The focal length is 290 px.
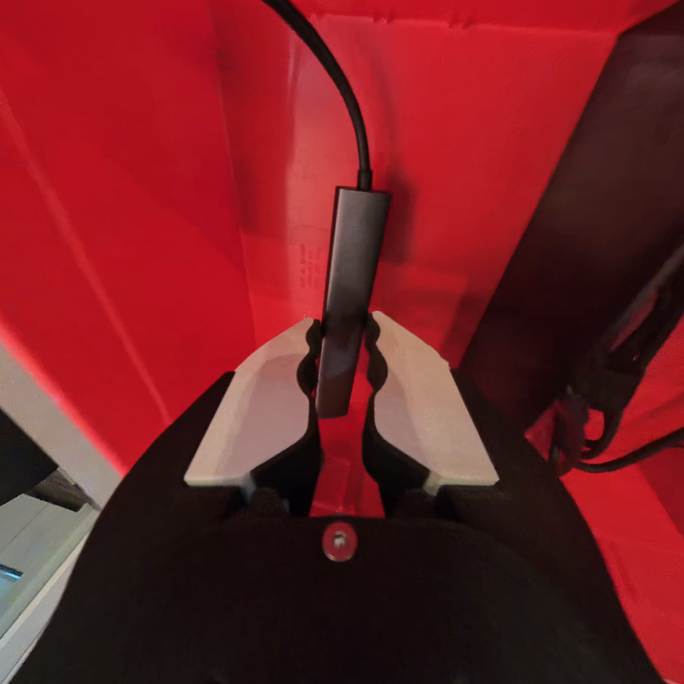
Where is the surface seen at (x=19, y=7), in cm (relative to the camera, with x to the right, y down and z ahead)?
(-6.7, -7.0, 6.0)

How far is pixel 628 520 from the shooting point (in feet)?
0.53

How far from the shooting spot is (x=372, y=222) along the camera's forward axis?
0.369ft

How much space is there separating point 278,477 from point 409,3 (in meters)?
0.14

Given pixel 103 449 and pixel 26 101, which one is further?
pixel 103 449

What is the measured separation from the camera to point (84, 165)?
78 mm

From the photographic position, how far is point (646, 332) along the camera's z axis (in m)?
0.12

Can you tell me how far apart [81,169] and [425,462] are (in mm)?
117

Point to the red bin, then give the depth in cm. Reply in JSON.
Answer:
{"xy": [129, 185], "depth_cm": 9.1}

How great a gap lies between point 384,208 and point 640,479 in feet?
0.75

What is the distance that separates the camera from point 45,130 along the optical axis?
0.227ft

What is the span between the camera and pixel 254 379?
0.09m

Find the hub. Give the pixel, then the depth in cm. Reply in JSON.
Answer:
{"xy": [348, 296], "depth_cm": 12.7}

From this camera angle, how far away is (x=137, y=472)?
0.208ft

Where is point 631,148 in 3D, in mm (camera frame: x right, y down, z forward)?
(70, -47, 69)

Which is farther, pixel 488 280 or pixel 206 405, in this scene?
pixel 488 280

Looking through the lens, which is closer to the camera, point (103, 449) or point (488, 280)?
point (103, 449)

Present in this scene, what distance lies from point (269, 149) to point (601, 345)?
0.14 metres

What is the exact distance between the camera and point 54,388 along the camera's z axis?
88 mm
